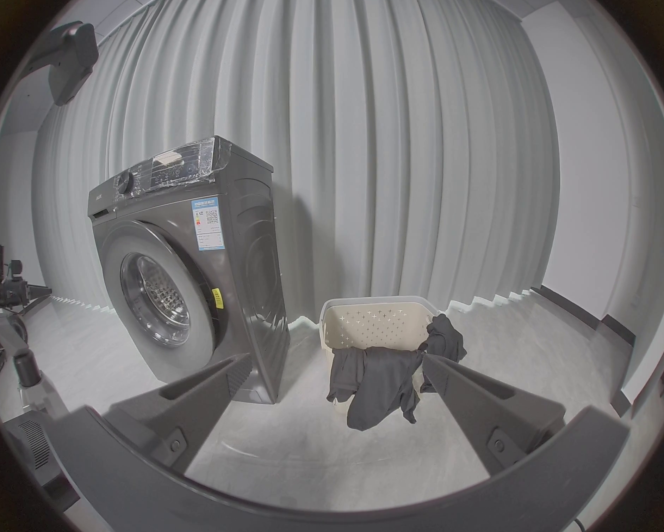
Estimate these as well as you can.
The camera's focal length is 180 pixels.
* **range to the cream perforated laundry basket seen at (374,326):** 26.5 inches
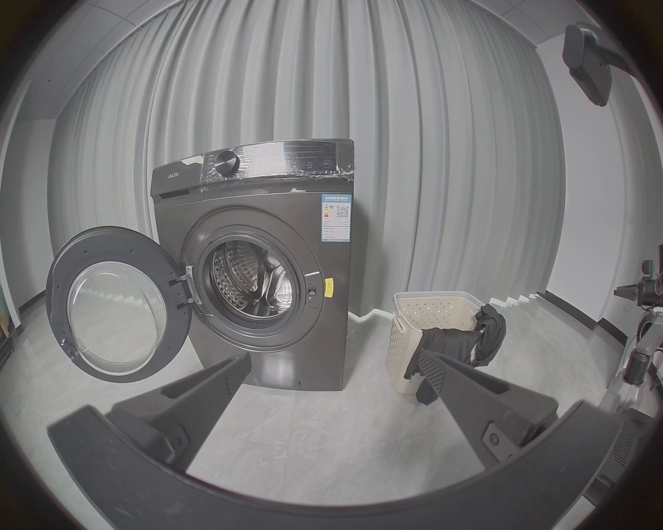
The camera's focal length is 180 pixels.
* **range to the grey washing machine seen at (270,200):** 15.2 inches
